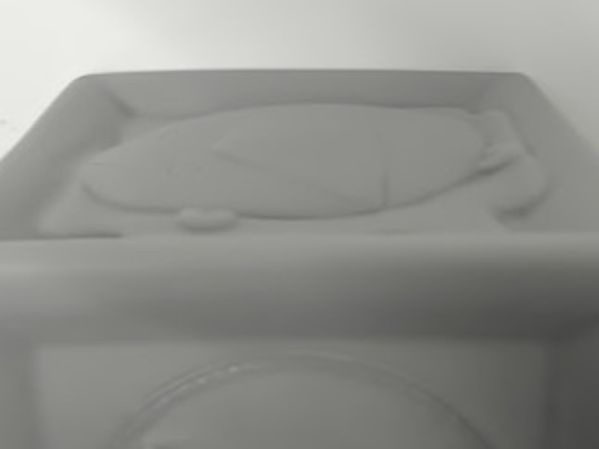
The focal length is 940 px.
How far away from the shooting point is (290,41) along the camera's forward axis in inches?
4.42

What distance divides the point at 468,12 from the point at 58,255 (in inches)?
2.48

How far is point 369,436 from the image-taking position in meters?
0.073

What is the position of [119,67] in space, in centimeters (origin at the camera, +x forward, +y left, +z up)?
(11.3, 2.2, 1.9)

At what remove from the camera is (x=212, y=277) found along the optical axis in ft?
0.223

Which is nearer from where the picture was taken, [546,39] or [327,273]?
[327,273]

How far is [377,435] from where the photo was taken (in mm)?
73

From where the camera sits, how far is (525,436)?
0.074m

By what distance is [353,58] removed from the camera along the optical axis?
0.371 feet

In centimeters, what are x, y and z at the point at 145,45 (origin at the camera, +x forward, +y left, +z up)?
(11.2, 1.9, 2.2)

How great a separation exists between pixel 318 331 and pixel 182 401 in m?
0.012

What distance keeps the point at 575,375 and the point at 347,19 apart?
0.180ft

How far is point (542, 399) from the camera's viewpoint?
0.073 metres

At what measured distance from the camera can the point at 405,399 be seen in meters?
0.072

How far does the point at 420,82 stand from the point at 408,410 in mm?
50

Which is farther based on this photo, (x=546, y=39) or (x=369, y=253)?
(x=546, y=39)

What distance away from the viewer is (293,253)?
68 mm

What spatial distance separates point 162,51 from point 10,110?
0.020 meters

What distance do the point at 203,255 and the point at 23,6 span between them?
5.8 cm

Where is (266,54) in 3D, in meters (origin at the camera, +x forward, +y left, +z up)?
(0.113, 0.004, 0.021)
